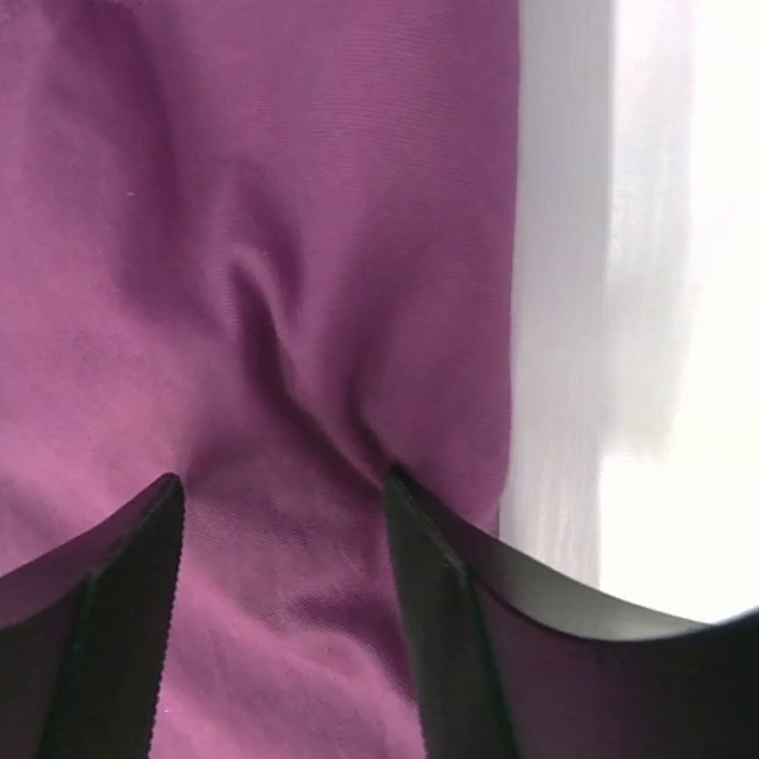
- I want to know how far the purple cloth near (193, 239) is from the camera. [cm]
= 14.9
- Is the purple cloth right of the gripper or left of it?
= left
